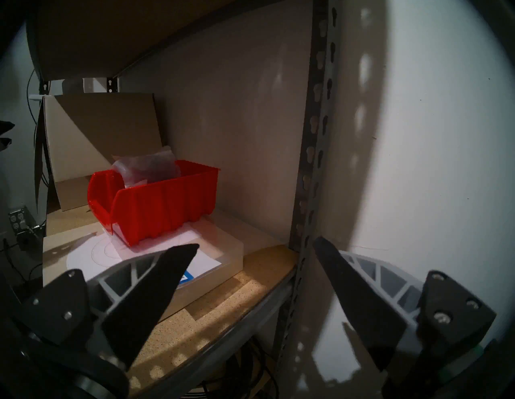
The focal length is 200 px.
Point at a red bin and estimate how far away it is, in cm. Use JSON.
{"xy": [138, 212], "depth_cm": 20.3}
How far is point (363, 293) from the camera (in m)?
0.069
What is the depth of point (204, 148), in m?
0.414
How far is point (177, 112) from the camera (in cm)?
44.6
